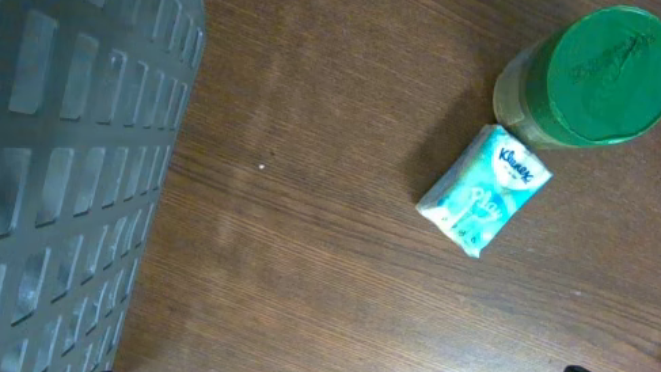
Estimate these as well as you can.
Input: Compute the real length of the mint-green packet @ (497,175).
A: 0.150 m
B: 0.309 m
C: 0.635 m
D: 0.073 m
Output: D: 0.073 m
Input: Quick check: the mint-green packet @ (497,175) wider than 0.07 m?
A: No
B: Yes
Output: A: No
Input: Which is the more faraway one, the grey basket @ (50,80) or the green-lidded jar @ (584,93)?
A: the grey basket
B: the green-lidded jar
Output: B: the green-lidded jar
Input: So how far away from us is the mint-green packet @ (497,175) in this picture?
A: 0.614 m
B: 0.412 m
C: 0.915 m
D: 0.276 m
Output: D: 0.276 m
